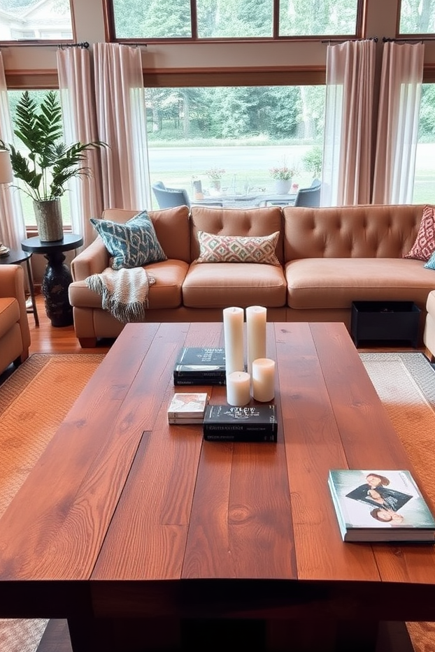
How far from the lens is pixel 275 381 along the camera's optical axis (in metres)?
2.04

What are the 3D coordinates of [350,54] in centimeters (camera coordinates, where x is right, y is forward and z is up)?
(105, 409, 216)

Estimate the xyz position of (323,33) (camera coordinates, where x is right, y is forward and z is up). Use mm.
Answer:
(870, 4218, 2401)

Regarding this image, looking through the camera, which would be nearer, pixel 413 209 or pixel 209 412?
pixel 209 412

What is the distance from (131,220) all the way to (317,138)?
184cm

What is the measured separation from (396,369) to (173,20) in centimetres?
329

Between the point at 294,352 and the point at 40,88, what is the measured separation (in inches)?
137

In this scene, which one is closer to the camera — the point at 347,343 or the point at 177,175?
the point at 347,343

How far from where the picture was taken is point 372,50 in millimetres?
4069

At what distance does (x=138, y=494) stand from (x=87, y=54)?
3875 mm

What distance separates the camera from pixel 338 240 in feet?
13.0

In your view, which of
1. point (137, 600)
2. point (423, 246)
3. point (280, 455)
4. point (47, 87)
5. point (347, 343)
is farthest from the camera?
point (47, 87)

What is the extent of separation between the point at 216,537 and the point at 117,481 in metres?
0.35

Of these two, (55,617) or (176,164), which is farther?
(176,164)

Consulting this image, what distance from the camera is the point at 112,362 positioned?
2.30 metres

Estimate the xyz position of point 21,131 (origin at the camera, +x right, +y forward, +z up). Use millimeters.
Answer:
(-1441, 3924, 1437)

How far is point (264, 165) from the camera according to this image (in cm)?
468

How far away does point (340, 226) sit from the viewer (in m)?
3.94

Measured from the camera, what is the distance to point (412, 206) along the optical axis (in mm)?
3915

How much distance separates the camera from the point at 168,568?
4.06 feet

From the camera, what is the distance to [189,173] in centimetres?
473

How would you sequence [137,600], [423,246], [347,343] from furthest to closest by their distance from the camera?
1. [423,246]
2. [347,343]
3. [137,600]

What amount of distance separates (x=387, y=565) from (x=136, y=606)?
0.56 meters
